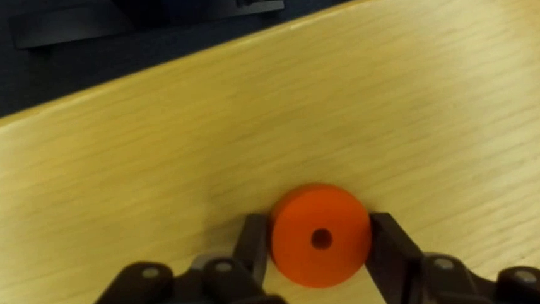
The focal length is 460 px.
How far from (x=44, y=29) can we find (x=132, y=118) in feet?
3.287

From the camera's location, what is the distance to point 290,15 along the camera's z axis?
108.8 centimetres

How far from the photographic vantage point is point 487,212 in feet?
0.589

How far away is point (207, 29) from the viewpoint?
1.092 meters

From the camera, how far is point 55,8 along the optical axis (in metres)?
1.036

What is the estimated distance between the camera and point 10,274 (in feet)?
0.506

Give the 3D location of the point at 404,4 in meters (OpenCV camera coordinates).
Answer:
(0.044, -0.049, 0.162)

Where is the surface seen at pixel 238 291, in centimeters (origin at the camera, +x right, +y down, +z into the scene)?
(-0.8, 3.4, 11.0)

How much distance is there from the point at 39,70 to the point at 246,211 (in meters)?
1.066

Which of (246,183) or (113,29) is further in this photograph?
(113,29)

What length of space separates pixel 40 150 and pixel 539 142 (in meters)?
0.177

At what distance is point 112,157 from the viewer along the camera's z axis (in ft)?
0.505

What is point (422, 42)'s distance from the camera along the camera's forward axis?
0.165m

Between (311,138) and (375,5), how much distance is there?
0.048m

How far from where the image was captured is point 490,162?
176 millimetres

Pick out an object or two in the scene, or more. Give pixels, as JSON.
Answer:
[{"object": "orange ring", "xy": [322, 264]}]

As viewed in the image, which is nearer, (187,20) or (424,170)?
(424,170)

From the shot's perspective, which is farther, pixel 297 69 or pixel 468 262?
pixel 468 262
